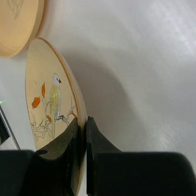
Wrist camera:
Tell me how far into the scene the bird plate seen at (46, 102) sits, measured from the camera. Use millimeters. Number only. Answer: 213
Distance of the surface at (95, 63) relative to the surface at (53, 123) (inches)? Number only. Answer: 3.8
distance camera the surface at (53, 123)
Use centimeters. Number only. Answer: 20.5
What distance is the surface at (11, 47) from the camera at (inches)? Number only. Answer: 11.8
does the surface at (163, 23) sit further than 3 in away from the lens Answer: Yes
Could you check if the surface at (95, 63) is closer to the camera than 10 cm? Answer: No
